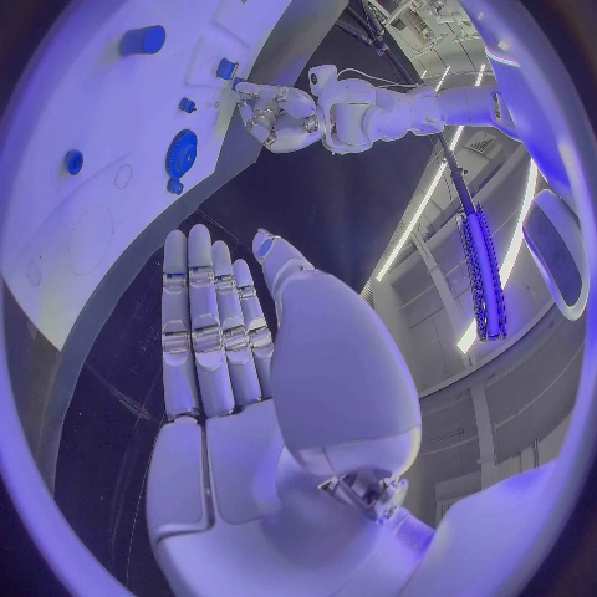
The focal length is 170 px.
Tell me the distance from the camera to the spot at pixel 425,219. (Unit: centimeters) 254.4 cm.
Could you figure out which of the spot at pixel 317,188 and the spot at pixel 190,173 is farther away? The spot at pixel 317,188.
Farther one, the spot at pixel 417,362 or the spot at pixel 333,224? The spot at pixel 417,362.
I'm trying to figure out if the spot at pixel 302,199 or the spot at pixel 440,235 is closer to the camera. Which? The spot at pixel 302,199.
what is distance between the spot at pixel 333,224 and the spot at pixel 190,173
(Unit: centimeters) 105.0 cm.
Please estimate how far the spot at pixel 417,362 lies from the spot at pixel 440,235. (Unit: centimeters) 174.0 cm.
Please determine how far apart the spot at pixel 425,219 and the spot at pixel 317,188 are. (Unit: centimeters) 296.0 cm.
